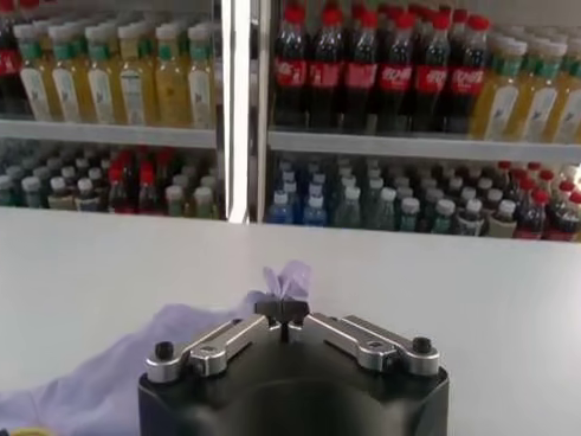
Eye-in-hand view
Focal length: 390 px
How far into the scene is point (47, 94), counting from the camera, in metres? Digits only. 0.815
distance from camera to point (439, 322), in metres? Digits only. 0.254
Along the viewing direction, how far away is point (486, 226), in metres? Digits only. 0.911
